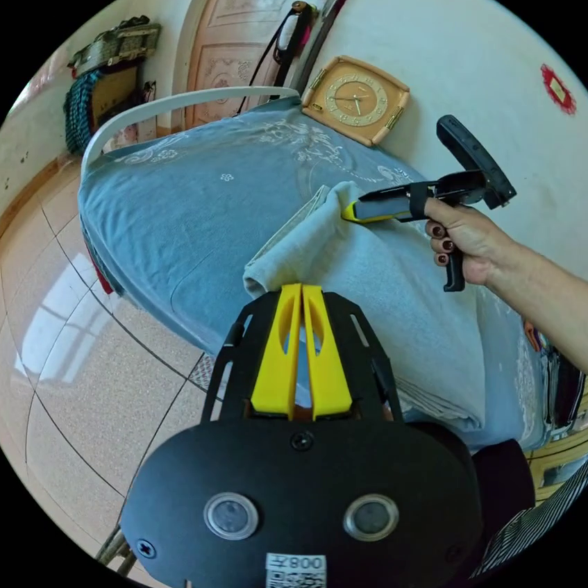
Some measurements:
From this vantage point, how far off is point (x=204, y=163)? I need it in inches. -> 22.4 inches
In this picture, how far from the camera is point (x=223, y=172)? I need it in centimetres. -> 57.1 centimetres
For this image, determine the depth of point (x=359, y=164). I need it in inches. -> 38.4 inches
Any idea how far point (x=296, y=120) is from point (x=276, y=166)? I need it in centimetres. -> 82.3 centimetres
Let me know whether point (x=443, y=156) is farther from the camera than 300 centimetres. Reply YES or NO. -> NO
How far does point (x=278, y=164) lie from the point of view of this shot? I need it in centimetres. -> 69.1 centimetres
